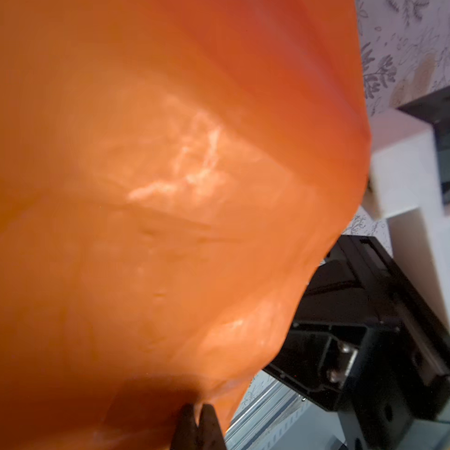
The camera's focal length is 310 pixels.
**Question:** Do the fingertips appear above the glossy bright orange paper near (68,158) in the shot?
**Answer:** no

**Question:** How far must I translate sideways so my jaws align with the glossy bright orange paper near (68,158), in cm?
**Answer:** 1.9 centimetres to the left

